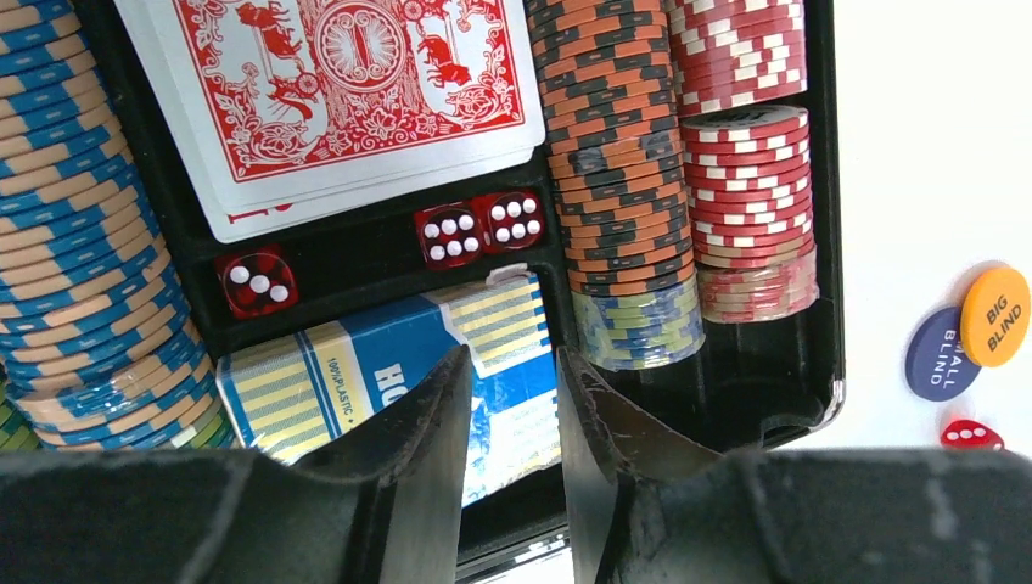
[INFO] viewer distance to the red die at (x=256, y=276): 0.14 m
